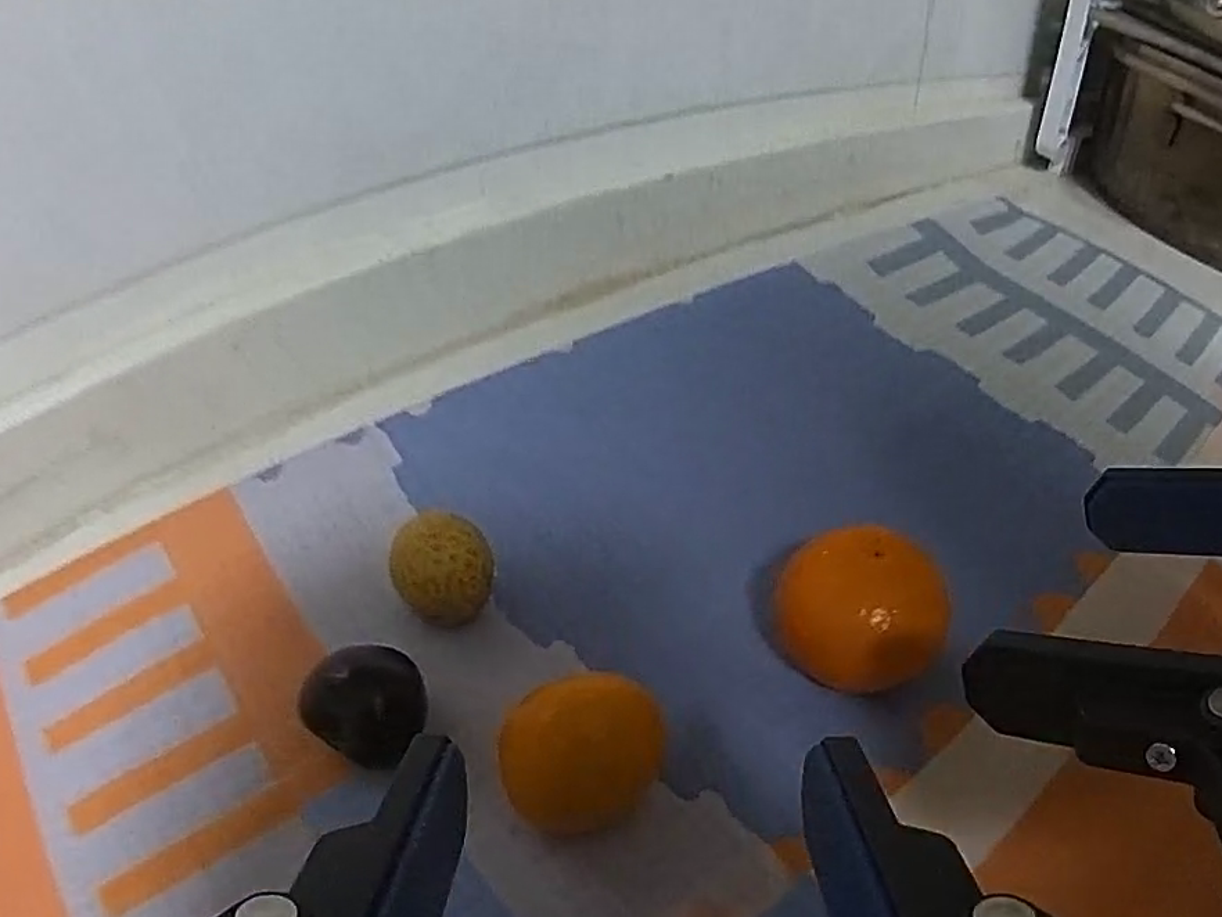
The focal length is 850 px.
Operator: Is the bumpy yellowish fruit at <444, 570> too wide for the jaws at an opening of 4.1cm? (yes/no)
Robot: no
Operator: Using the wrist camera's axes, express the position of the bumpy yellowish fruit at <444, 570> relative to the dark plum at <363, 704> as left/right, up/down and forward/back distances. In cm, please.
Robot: right: 1cm, up: 3cm, forward: 3cm
